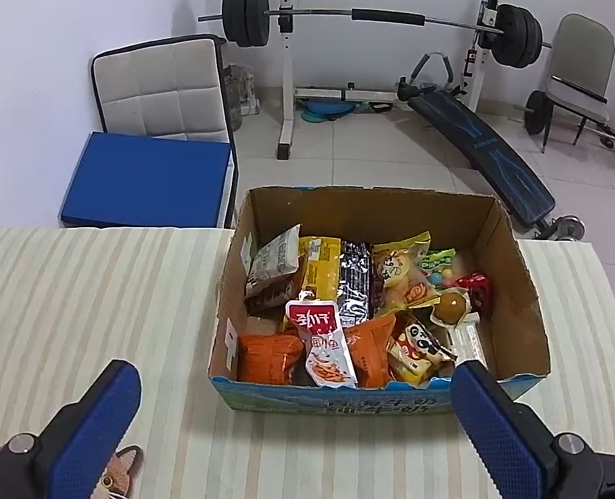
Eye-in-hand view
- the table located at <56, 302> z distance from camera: 49.5 centimetres.
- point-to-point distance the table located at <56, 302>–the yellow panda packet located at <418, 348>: 52.3 centimetres.
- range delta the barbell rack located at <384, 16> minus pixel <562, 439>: 139.6 centimetres.
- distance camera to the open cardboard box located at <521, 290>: 39.4 centimetres.
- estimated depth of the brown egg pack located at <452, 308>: 42.3 centimetres.
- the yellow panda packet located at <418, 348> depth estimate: 40.2 centimetres.
